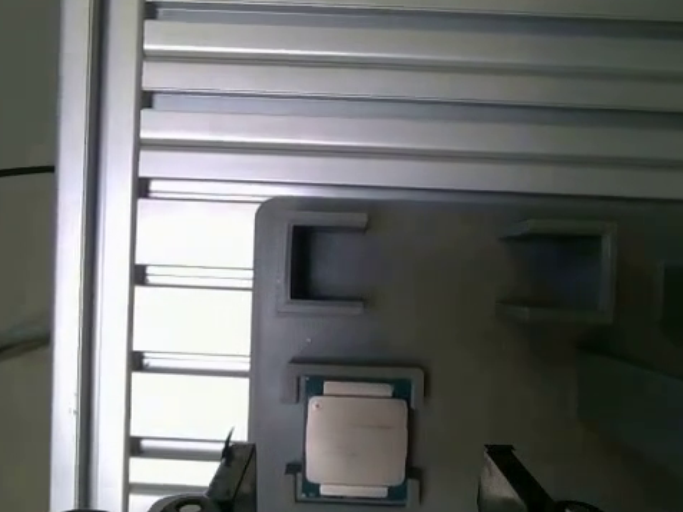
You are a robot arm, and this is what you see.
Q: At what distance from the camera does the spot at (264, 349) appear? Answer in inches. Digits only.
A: 9.7
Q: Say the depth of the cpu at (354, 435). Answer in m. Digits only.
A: 0.232
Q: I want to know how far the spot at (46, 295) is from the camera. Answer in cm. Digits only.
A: 108.0
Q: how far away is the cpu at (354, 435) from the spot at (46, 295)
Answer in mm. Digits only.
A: 1028
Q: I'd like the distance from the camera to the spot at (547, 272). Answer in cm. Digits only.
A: 25.0
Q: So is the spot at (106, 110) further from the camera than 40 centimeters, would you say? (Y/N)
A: N
